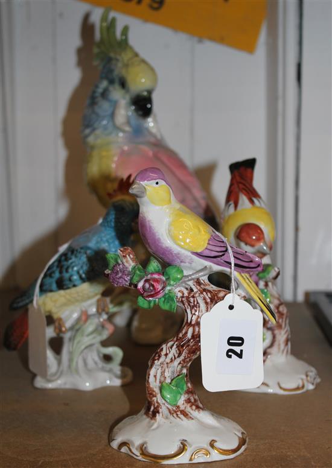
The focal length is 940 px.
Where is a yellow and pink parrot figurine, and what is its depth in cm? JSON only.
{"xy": [129, 125], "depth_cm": 64.6}
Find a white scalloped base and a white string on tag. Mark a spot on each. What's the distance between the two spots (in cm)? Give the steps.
White scalloped base: at (180, 439), depth ≈ 46.0 cm
White string on tag: at (232, 273), depth ≈ 45.6 cm
Offset in the image plane ≈ 8.6 cm
Depth offset = 46.0 − 45.6 = 0.4 cm
Straight-line distance = √(offset in the image plane² + depth offset²) = √(8.6² + 0.4²) = 8.6 cm
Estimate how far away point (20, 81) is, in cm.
79.4
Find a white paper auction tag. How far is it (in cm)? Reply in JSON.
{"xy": [232, 346], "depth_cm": 45.2}
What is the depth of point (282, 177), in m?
0.763
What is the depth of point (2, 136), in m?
0.795
